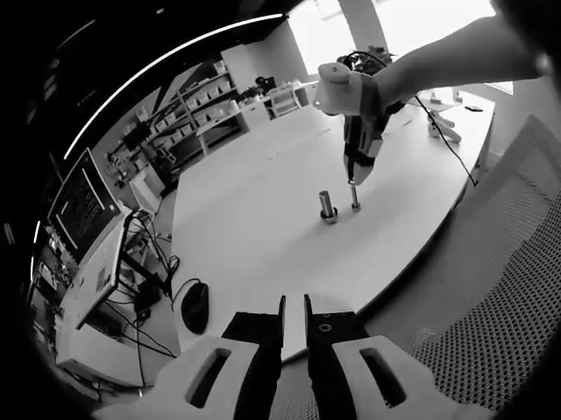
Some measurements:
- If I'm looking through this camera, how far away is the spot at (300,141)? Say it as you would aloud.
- seventy-two centimetres
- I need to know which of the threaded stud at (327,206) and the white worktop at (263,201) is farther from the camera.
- the white worktop
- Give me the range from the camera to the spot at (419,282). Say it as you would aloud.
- twenty-three centimetres
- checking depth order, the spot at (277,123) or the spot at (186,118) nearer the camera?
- the spot at (277,123)
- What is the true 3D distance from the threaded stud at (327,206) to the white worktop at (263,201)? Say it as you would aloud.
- twenty-one centimetres
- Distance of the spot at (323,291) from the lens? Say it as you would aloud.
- twenty-seven centimetres
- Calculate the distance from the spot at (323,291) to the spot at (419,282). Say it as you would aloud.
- sixteen centimetres
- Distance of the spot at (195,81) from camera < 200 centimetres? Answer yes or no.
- no
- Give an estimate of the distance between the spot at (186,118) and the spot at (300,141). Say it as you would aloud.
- four hundred eighty-five centimetres
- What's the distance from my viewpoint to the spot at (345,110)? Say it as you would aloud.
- twenty-one centimetres
